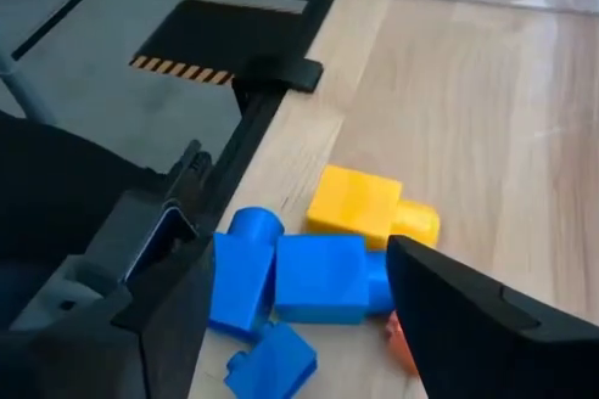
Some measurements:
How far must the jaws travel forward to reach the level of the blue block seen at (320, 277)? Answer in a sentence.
Projected onto the approach axis, the distance from the fingertips to the blue block seen at (320, 277) comes to 4.3 centimetres.
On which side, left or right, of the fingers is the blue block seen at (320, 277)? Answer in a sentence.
For alignment with the blue block seen at (320, 277), the direction of travel is right.
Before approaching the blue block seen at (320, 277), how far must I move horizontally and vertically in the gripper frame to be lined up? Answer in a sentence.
The sideways and vertical offset from the gripper's axis to the blue block seen at (320, 277) is 1.3 centimetres to the right and 3.8 centimetres down.
